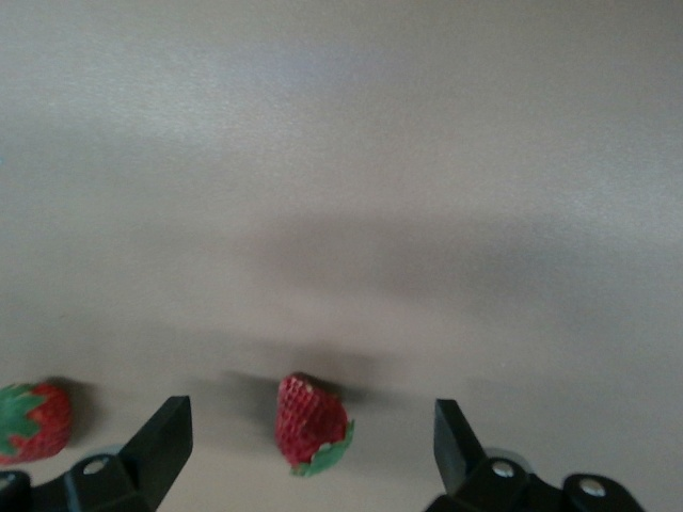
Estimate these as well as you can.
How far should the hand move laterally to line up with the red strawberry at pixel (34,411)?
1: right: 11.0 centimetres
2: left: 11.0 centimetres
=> 2
